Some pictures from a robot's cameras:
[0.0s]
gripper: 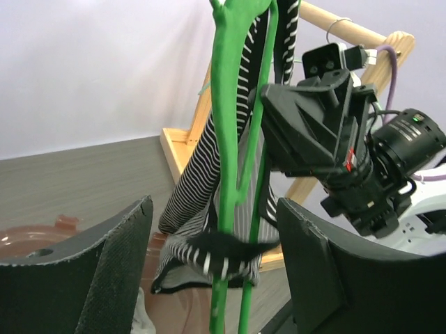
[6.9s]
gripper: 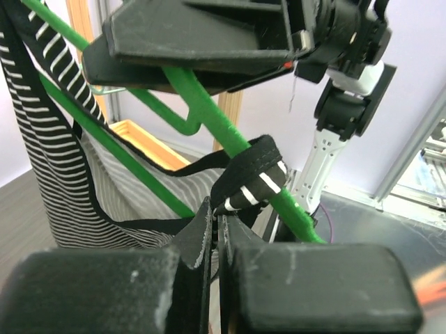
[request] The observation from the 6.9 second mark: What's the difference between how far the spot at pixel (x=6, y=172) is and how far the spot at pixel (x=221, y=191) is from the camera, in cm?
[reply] Roughly 63.3 cm farther from the camera.
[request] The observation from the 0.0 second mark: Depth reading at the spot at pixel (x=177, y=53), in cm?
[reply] Roughly 87.9 cm from the viewpoint.
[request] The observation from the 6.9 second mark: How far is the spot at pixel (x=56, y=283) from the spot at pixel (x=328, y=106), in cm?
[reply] The distance is about 51.5 cm.
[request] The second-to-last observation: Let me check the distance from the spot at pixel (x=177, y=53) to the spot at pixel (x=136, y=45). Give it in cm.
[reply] Roughly 15.4 cm in a straight line.
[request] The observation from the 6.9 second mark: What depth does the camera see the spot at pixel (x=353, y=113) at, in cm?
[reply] Approximately 47.1 cm.
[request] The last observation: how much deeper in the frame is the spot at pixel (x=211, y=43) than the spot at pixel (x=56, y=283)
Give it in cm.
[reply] Around 7.7 cm deeper.
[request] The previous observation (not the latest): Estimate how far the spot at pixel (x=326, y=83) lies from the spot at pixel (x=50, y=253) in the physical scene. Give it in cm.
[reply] Around 22.8 cm, point to point.
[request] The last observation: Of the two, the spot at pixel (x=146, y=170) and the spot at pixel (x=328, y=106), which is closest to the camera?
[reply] The spot at pixel (x=146, y=170), it seems.
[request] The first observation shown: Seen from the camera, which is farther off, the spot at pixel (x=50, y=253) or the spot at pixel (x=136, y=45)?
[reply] Farther: the spot at pixel (x=136, y=45)
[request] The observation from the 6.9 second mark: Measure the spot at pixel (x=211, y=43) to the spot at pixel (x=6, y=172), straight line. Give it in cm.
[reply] It's about 88.8 cm.
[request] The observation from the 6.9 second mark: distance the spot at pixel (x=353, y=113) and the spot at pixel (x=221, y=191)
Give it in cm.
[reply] I'd say 42.6 cm.
